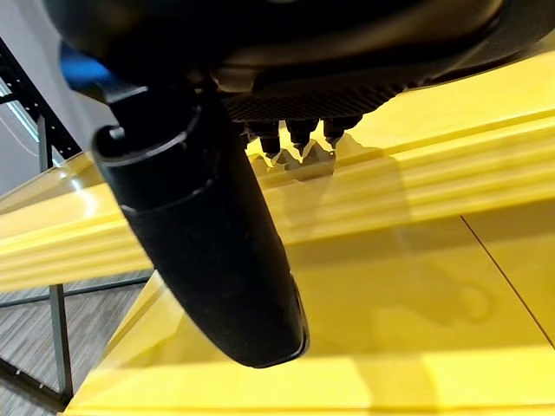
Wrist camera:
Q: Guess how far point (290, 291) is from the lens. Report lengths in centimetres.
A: Around 8.2 cm.
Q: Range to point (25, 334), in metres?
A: Around 1.264 m.
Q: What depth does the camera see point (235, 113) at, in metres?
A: Around 0.074 m.
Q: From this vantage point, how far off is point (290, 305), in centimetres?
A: Around 8.1 cm.
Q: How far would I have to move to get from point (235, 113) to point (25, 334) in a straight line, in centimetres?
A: Around 182.4 cm.
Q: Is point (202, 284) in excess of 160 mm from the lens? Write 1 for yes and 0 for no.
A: 0
